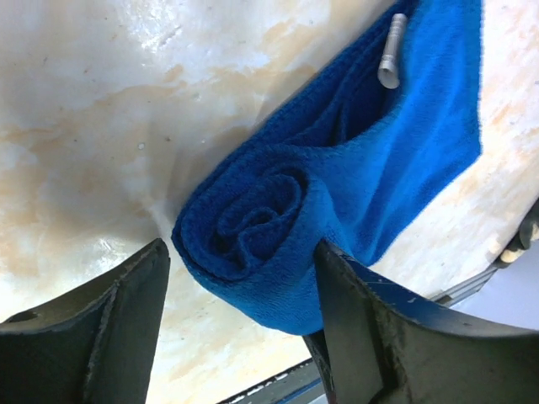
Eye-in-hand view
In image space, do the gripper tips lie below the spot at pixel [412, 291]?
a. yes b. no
b.
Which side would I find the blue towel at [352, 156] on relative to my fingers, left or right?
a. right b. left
a.
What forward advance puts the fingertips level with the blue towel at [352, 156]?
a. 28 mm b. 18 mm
a.
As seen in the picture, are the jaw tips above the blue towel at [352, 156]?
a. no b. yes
a.
